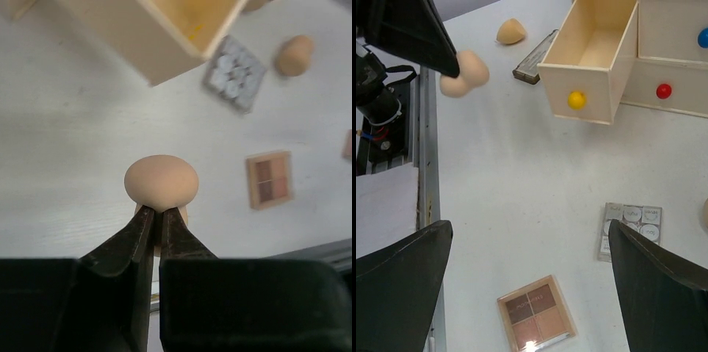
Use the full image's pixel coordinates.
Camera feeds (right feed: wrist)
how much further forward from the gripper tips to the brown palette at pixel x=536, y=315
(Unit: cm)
About 2.6 cm along the axis.
